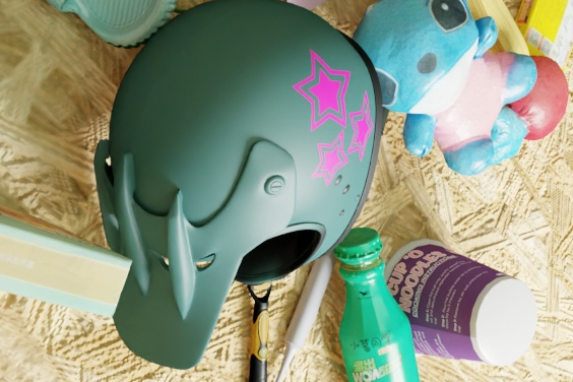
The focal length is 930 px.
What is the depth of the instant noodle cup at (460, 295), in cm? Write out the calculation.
Edges: (384, 271), (532, 340)
Physical size: about 16.0 cm
Apparent size = sqrt((532 - 384)^2 + (340 - 271)^2) = 163 px
Distance from the camera = focal length * physical size / apparent size = 930 * 16.0 / 163 = 91.3 cm
